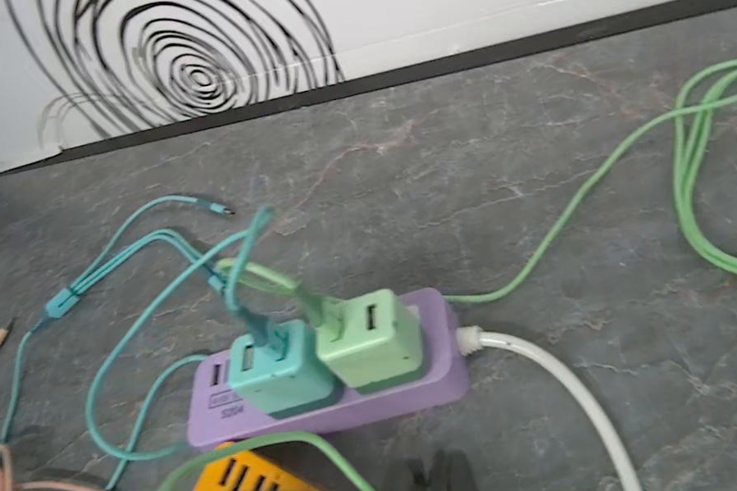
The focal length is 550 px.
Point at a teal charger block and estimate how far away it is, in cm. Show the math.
Position in the image: (279, 378)
Edges: (232, 388), (318, 358)
Size in pixels = sqrt((318 - 232)^2 + (388 - 358)^2) = 91 px
Physical size ≈ 4.2 cm
Depth = focal length * physical size / size in pixels = 550 * 4.2 / 91 = 25.4 cm
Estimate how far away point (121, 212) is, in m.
0.496
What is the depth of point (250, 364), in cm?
25.9
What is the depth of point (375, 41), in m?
0.484
